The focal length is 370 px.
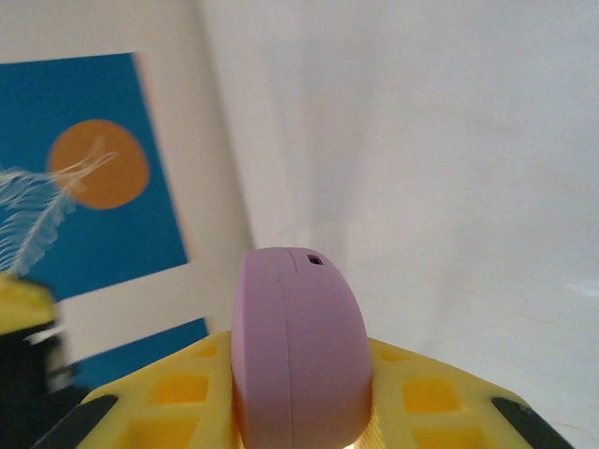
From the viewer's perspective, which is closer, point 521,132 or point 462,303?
point 521,132

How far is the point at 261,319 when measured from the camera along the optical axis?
0.230 feet

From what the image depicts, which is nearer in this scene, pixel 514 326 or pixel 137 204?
pixel 514 326

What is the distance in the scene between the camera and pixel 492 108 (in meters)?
0.20

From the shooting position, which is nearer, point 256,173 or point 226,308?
point 256,173

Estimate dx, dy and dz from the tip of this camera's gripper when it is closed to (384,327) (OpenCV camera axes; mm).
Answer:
(85, 69, 271)

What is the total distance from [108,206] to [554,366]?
69.9 centimetres

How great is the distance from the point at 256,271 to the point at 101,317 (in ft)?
2.42

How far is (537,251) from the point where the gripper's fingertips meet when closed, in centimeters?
16.4

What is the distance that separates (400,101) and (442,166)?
2.30 inches

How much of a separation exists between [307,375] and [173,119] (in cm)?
72.4

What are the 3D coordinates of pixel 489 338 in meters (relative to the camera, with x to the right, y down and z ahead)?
(0.127, 0.076, 0.243)

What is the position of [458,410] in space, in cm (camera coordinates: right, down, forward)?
(2.7, 3.2, 6.2)

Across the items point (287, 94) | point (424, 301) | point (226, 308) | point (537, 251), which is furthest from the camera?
point (226, 308)

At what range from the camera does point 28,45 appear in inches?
23.81

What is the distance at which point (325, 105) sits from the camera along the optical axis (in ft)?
1.17

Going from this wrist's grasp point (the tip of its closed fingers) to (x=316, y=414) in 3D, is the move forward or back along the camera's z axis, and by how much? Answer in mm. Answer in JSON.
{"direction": "back", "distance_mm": 27}

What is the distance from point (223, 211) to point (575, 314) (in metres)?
0.66

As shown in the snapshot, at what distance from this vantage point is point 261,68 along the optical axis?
478mm

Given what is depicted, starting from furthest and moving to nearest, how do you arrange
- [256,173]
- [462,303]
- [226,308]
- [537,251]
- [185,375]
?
[226,308]
[256,173]
[462,303]
[537,251]
[185,375]

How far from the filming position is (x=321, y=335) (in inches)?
2.75

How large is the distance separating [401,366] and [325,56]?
1.042 ft

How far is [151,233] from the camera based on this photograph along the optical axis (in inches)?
28.24

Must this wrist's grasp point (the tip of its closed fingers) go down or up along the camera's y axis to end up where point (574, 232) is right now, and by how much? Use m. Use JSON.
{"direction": "up", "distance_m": 0.030}

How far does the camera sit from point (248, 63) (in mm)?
516

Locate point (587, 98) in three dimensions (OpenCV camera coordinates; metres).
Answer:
(0.125, -0.054, 0.157)

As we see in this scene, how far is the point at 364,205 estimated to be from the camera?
339 millimetres
